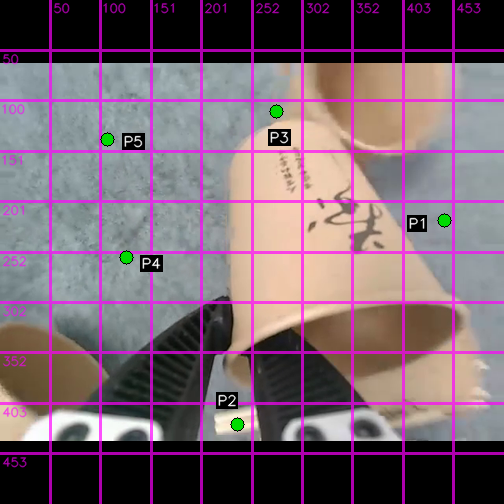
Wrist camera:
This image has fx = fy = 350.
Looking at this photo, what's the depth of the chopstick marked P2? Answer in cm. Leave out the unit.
21.7
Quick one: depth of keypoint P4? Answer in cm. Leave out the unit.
21.6
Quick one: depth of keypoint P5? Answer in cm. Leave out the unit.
21.6
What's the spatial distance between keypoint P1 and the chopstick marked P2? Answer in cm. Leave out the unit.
19.8
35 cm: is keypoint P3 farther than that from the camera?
no
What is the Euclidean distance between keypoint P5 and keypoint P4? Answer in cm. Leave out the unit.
7.2
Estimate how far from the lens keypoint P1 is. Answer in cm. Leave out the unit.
25.5
